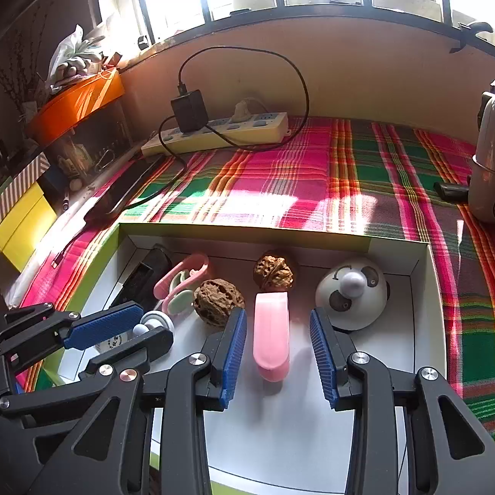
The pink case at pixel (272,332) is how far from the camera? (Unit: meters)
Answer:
0.113 meters.
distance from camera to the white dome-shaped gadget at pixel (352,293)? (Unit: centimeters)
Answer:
12.2 centimeters.
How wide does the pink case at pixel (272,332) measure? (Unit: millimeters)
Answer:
18 millimeters.
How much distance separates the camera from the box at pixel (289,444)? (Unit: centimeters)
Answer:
9.4 centimeters.
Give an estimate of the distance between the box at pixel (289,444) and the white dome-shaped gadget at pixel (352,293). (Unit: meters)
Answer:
0.091 meters.
